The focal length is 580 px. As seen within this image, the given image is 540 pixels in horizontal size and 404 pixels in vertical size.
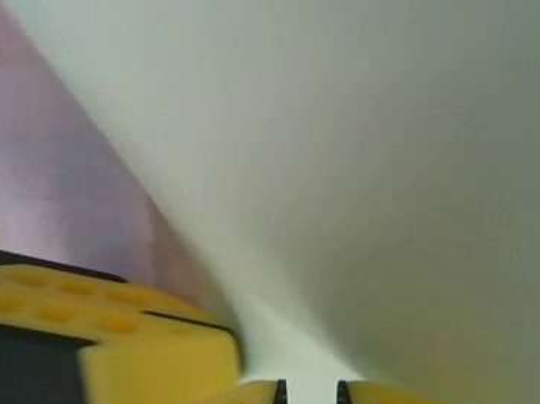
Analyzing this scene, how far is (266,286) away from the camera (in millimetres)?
130

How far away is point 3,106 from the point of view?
0.211 m

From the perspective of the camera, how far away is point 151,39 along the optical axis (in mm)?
140

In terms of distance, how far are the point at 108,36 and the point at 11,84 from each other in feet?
0.224

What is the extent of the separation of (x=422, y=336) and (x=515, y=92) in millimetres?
46

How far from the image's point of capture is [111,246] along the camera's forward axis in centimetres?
17.7

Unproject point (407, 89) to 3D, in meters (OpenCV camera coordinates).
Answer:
(0.023, -0.018, 0.093)

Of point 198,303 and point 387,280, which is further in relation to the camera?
point 198,303

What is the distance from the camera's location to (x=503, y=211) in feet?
0.283

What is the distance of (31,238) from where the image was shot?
218 mm

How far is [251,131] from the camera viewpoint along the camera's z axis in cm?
12.2

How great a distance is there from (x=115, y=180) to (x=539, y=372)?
120mm

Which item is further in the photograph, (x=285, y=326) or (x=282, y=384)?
(x=285, y=326)

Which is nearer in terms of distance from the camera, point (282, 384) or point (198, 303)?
point (282, 384)

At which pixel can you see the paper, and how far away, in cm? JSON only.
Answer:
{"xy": [399, 101], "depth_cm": 9.5}

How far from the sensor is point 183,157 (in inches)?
5.54

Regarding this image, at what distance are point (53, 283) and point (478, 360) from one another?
99mm

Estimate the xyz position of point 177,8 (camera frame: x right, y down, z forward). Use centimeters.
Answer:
(-2.0, -4.3, 13.0)
